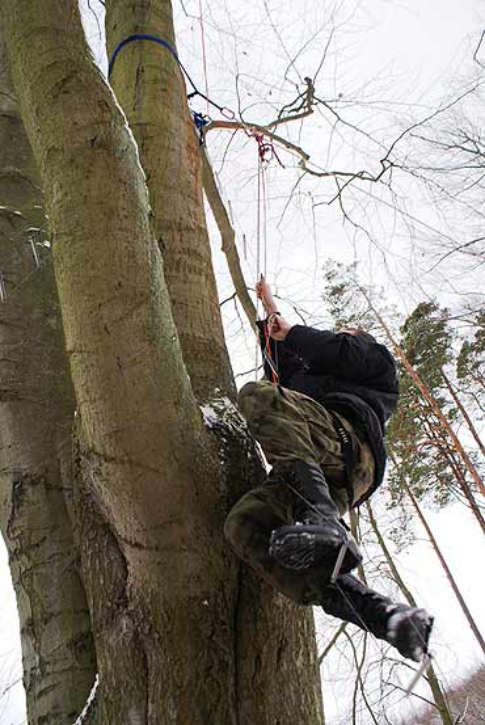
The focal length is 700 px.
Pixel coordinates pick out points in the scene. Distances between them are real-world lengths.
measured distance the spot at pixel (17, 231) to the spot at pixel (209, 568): 1.64 meters.
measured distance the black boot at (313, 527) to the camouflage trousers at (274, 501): 0.30 meters.
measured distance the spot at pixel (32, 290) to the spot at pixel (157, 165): 0.70 meters.
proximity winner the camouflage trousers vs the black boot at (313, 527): The black boot.
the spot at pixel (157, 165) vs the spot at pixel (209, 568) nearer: The spot at pixel (209, 568).
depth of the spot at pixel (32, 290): 2.79 meters.
